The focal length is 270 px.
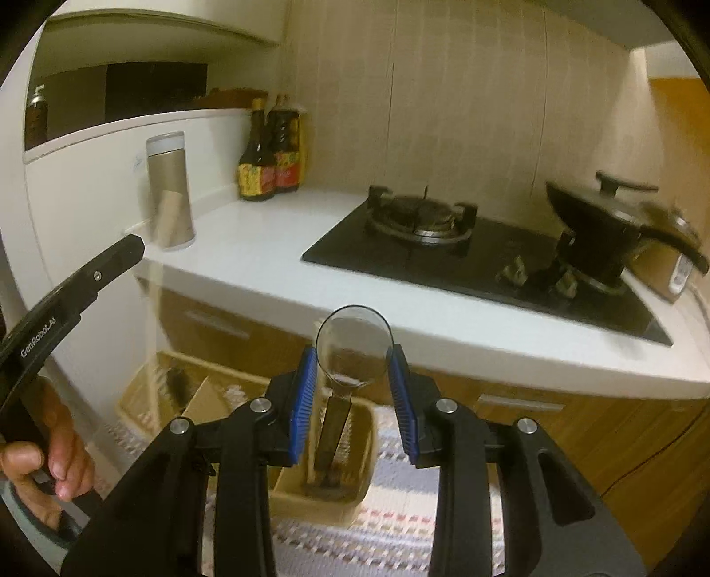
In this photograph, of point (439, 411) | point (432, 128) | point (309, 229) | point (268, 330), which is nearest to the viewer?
point (439, 411)

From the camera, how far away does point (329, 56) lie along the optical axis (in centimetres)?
60.3

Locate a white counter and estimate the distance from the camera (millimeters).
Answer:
(266, 257), 393 millimeters

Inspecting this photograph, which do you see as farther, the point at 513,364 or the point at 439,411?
the point at 513,364

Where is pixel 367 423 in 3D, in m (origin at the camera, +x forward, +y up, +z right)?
(0.159, -0.085, 0.009)

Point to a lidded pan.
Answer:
(608, 231)

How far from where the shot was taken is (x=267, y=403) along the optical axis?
0.264ft

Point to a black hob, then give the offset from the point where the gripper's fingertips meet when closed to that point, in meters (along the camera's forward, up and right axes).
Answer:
(479, 262), offset (0.285, 0.080, 0.205)

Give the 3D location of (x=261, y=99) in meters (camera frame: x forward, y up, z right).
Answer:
(0.526, 0.467, -0.229)

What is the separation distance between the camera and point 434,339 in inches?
10.85

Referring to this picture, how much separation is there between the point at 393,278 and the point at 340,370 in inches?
9.56

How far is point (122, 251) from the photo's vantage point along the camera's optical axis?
11.8cm

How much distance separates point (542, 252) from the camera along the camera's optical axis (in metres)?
0.49

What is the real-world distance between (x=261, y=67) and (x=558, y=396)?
44.16 inches

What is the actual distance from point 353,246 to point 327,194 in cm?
36.5

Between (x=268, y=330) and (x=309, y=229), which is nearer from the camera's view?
(x=268, y=330)

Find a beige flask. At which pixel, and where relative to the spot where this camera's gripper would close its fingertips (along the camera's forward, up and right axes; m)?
[171, 195], offset (0.225, 0.190, -0.301)

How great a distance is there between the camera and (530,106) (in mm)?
518

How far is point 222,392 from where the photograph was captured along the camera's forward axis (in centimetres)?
19.0

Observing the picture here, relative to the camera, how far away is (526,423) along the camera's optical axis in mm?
64

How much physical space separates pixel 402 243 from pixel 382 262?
0.281ft

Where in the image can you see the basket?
[320, 493]

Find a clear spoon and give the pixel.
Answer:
(355, 339)
